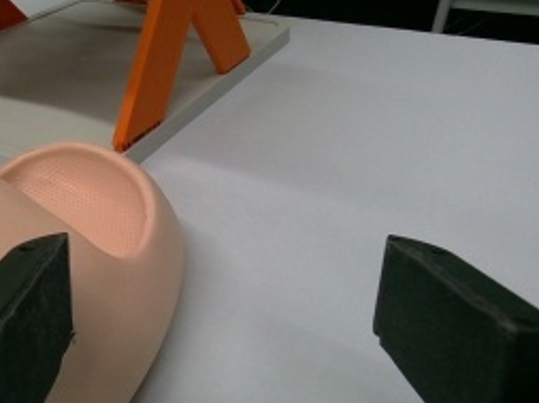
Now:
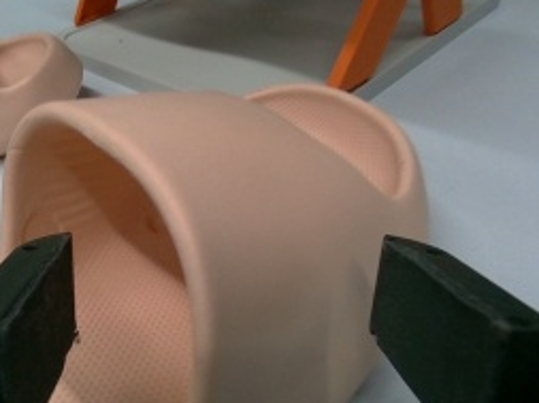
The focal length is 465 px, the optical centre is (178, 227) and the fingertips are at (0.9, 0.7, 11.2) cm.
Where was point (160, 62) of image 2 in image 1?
out of view
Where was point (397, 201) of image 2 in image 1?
[133, 258]
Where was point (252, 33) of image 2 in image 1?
[61, 78]
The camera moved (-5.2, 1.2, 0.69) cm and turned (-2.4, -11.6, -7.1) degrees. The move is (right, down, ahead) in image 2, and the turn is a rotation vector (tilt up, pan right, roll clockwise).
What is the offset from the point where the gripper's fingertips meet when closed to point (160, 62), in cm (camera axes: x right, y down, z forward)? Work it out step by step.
Same point in image 1: out of view, so can't triangulate
Depth ≈ 30.9 cm
Right of the camera = (x - centre x) · depth / focal length = (160 - 178) · 30.9 / 465 = -1.2 cm
Down from the camera = (y - centre y) · depth / focal length = (62 - 227) · 30.9 / 465 = -11.0 cm
From the fingertips = (right, down, depth) - fingertips = (-1.2, -11.0, 30.9) - (0.9, 0.7, 11.2) = (-2.1, -11.7, 19.7) cm
Would closing now pinch that exact spot? no
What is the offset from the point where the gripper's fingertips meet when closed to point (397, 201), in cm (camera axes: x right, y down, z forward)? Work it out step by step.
Same point in image 1: (133, 258)
Lens distortion: small
Without the rotation = (133, 258) rotated by (2.4, 11.6, 7.1) degrees = (225, 239)
Disparity in x = 225 - 397 = -172 px
Pixels from centre = 225 - 178 = 47 px
Depth = (focal length · move right - pixels from centre · move ahead) / disparity = (465 · (-5.2) - 47 · 0.69) / (-172) = (-2418 - 32.43) / (-172) = -2450.43 / (-172) = 14.2 cm
Right of the camera = (x - centre x) · depth / focal length = (397 - 178) · 14.2 / 465 = 6.7 cm
Down from the camera = (y - centre y) · depth / focal length = (201 - 227) · 14.2 / 465 = -0.8 cm
From the fingertips = (right, down, depth) - fingertips = (6.7, -0.8, 14.2) - (0.9, 0.7, 11.2) = (5.8, -1.5, 3.0) cm
Would closing now pinch that exact spot? no
